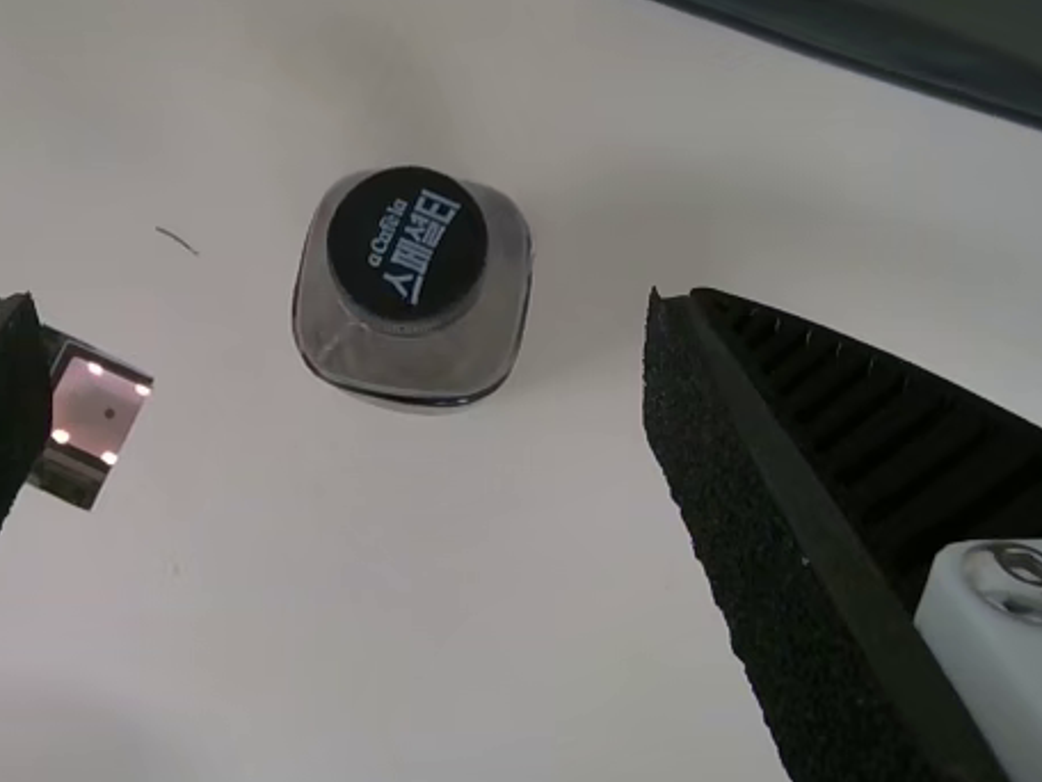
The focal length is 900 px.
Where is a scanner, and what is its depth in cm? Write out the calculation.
Pixel: (94, 410)
Opposite edges: (36, 485), (102, 354)
Size in the image = sqrt((102 - 36)^2 + (485 - 354)^2) = 147 px
Real size: about 5.9 cm
Depth = focal length * real size / size in the image = 900 * 5.9 / 147 = 36.1 cm
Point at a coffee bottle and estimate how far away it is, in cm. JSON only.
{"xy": [414, 289], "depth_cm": 21.1}
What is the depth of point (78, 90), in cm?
40.3
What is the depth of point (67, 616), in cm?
35.2
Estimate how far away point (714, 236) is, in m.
0.377
